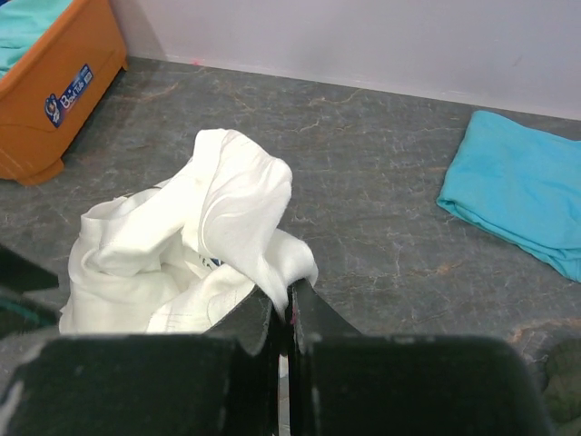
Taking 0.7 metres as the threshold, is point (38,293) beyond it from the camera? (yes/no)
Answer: No.
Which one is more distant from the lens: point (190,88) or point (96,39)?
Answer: Point (190,88).
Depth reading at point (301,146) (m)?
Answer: 0.584 metres.
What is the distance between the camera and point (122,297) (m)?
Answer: 0.361 metres.
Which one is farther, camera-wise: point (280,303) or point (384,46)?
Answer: Point (384,46).
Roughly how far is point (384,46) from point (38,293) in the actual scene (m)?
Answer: 0.639 metres.
